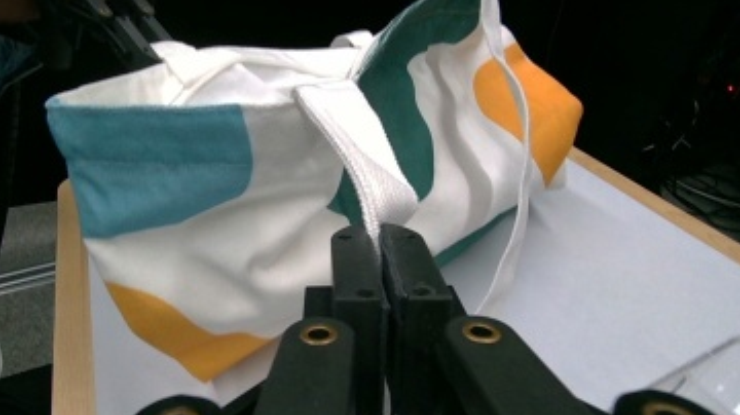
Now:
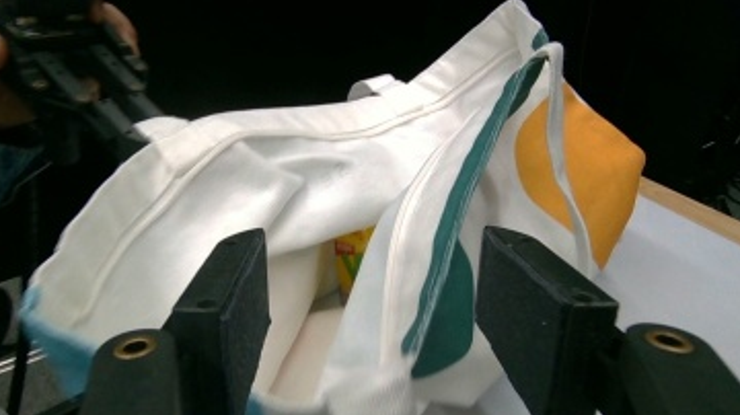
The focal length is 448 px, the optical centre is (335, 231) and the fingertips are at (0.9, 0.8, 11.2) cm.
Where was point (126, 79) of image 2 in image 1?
[139, 0]
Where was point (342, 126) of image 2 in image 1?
[325, 66]
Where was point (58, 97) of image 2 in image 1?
[82, 7]
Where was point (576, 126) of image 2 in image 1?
[525, 76]
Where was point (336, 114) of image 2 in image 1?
[320, 56]
